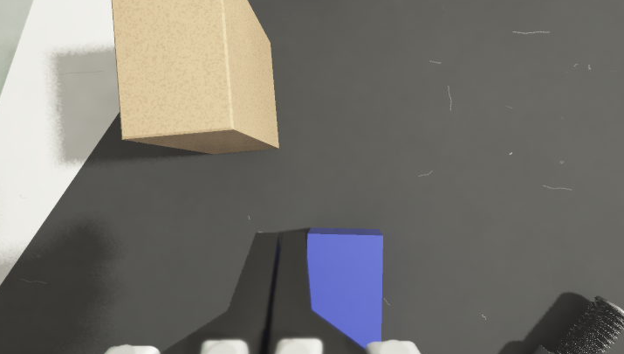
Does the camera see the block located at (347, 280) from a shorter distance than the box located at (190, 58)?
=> no
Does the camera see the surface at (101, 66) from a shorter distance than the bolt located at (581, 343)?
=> no
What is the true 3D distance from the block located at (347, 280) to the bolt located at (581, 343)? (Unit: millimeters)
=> around 134mm
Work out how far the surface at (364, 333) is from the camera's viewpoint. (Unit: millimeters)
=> around 204mm
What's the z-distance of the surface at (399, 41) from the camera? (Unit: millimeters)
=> around 225mm
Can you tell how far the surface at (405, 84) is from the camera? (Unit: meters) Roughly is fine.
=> around 0.22m
